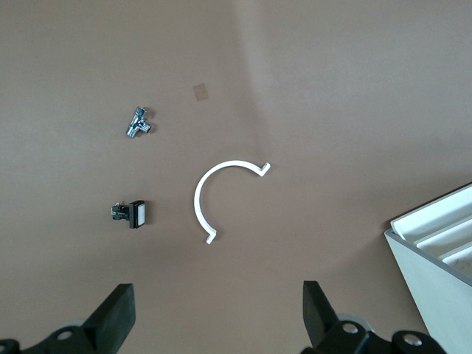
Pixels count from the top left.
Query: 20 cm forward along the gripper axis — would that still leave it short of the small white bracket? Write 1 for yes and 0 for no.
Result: 1
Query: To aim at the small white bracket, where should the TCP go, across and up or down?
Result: right: 1.6 cm and up: 5.9 cm
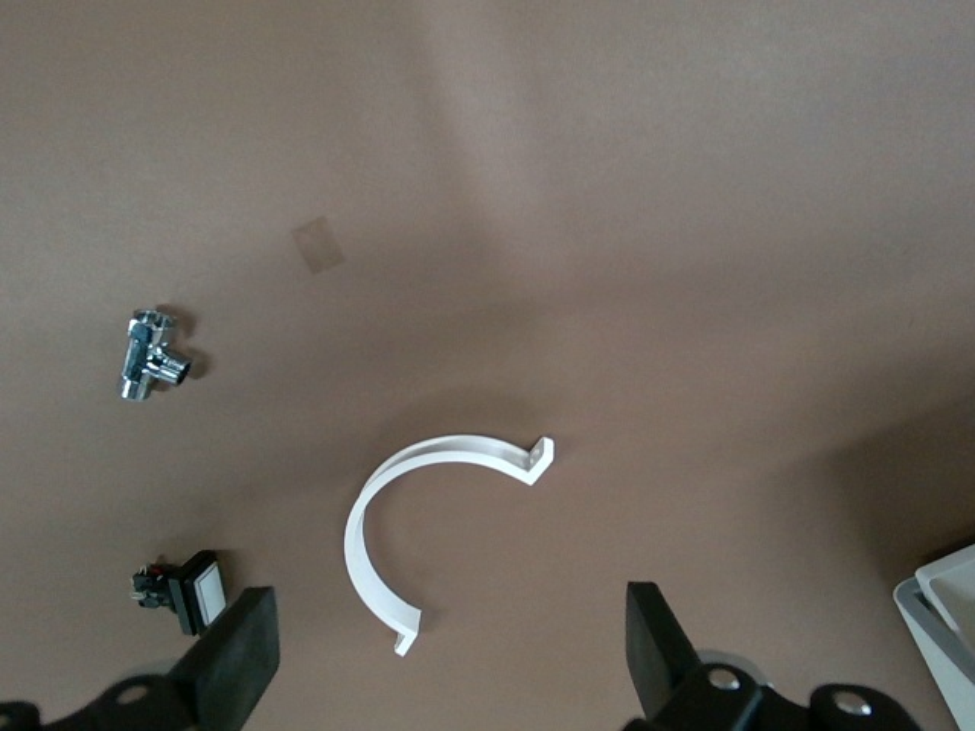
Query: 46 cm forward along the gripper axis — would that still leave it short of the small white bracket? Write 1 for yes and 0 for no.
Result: 0
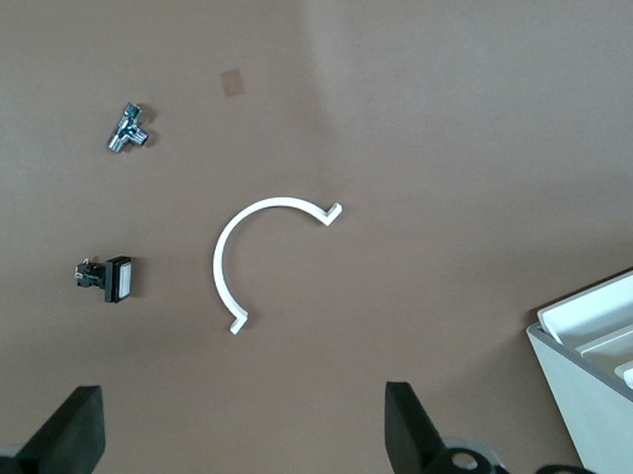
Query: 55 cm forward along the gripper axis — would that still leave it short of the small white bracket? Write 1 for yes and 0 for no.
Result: 0
